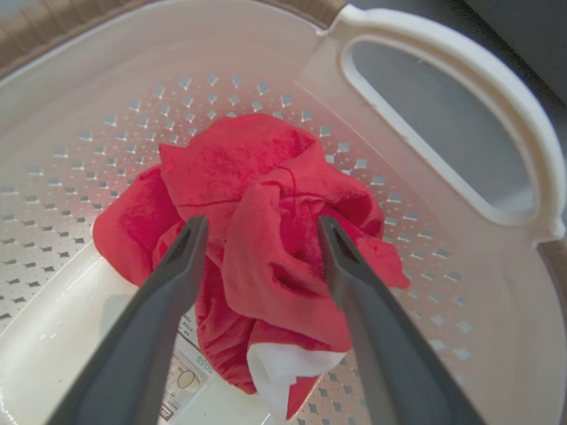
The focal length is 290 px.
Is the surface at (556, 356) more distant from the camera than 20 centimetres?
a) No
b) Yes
a) No
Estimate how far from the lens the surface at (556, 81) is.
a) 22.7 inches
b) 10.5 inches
b) 10.5 inches
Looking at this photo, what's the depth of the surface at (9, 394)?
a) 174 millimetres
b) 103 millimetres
a) 174 millimetres
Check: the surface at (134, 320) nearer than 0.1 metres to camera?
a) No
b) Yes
b) Yes
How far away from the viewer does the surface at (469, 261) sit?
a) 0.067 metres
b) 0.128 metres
b) 0.128 metres
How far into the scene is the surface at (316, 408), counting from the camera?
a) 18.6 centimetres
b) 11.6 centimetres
a) 18.6 centimetres
